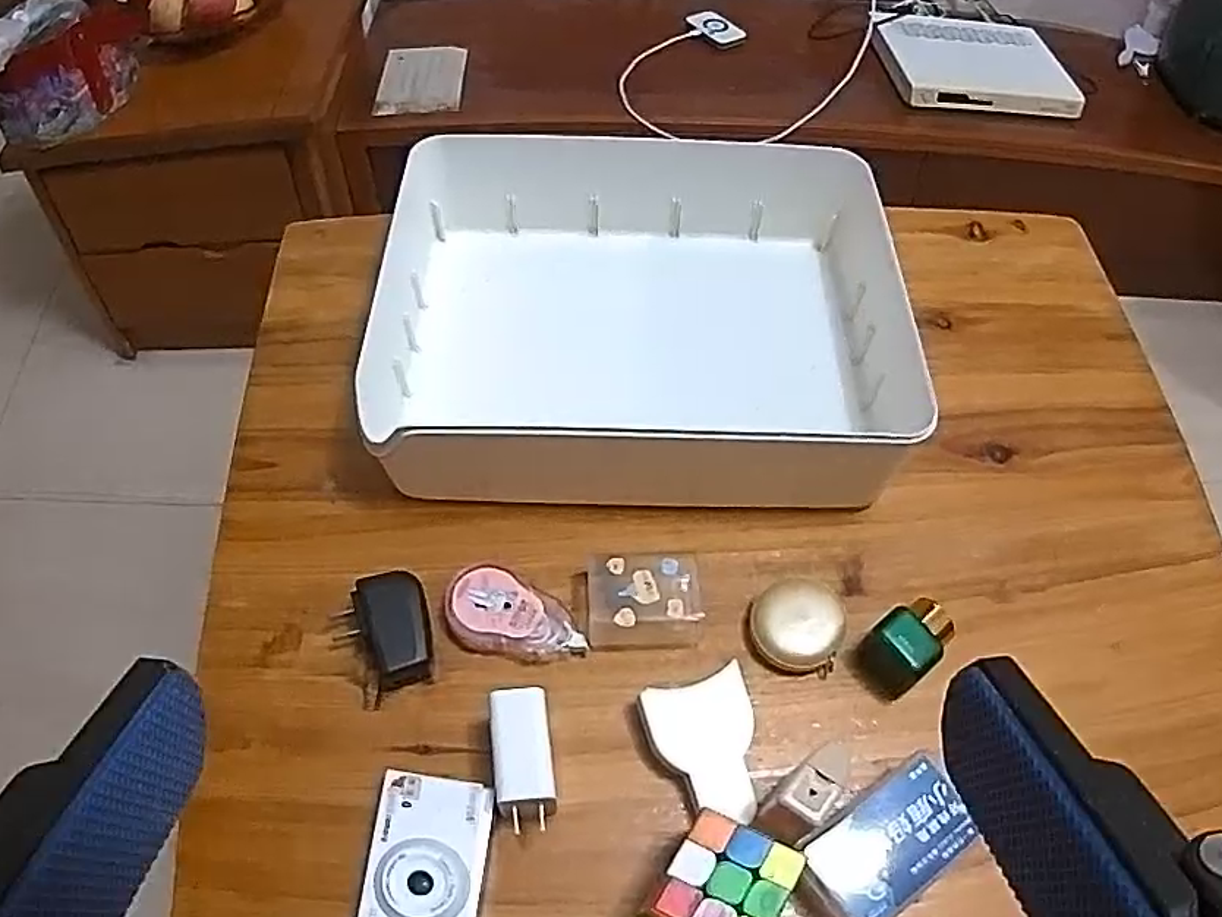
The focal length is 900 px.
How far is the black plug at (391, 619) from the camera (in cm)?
45.8
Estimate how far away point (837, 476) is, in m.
0.467
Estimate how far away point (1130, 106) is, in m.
1.250
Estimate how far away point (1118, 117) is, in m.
1.225
